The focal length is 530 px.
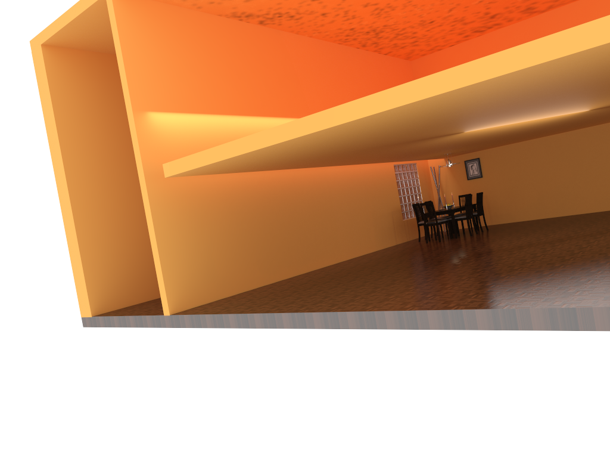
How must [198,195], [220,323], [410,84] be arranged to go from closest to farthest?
1. [410,84]
2. [220,323]
3. [198,195]

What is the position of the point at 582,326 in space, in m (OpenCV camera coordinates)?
(1.94, 0.68, 3.69)

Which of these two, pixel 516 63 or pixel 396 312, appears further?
pixel 396 312

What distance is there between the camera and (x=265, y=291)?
24.6 feet

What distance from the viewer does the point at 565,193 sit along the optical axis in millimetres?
11026

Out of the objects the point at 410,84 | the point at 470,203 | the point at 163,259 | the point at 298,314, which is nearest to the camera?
the point at 410,84

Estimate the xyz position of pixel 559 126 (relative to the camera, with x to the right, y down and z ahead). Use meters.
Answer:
(4.39, -1.77, 9.10)

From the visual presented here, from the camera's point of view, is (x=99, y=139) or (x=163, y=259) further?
(x=99, y=139)

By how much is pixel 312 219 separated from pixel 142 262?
2978mm

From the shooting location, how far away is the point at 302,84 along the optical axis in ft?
31.1

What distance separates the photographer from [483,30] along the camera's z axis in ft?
37.0

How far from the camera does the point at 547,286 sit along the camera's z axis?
14.9 ft

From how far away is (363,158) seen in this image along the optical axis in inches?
341

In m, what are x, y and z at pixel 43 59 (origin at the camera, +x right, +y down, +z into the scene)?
(-3.97, -2.56, 8.00)

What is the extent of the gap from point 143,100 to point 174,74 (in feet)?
2.26

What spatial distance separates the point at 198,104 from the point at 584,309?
5720 mm

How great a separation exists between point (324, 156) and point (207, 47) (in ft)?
8.10

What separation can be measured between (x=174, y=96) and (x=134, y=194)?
2315 mm

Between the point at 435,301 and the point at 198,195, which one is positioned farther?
the point at 198,195

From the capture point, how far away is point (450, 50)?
1217cm

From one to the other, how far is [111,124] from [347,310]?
574cm

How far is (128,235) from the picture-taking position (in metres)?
8.74

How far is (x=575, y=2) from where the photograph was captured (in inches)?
411
